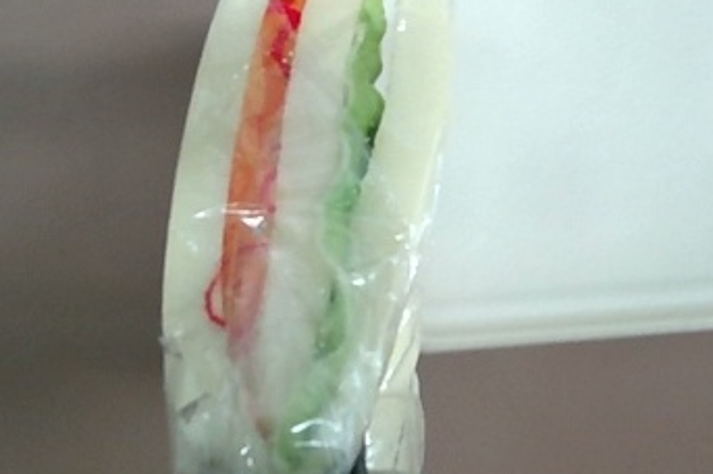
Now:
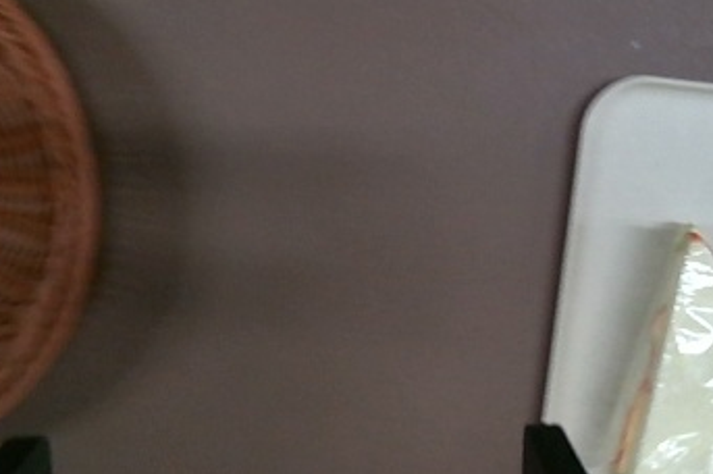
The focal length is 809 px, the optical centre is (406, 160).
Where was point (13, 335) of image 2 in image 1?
out of view
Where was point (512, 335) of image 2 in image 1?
hidden
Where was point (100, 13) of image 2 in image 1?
out of view
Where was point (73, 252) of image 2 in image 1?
out of view
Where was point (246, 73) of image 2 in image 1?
out of view
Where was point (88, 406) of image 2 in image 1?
out of view
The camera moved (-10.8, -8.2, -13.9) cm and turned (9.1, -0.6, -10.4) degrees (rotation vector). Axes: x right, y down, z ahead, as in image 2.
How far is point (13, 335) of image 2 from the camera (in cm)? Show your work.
Match in image 1: out of view, so can't triangulate
Depth ≈ 44.6 cm
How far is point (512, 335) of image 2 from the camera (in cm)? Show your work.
Match in image 1: hidden, so can't triangulate
Depth ≈ 46.7 cm
